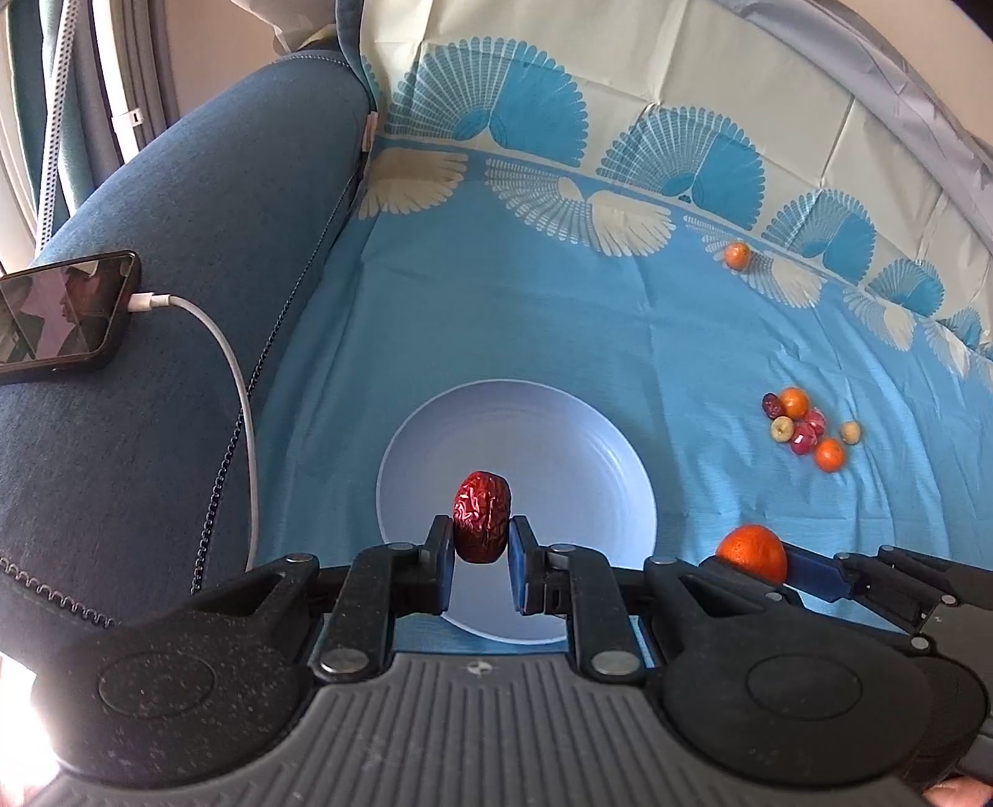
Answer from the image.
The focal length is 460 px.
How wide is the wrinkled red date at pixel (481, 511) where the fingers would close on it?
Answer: 1.7 centimetres
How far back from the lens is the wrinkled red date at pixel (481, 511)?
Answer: 13.7 centimetres
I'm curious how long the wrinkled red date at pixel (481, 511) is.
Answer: 2.9 centimetres
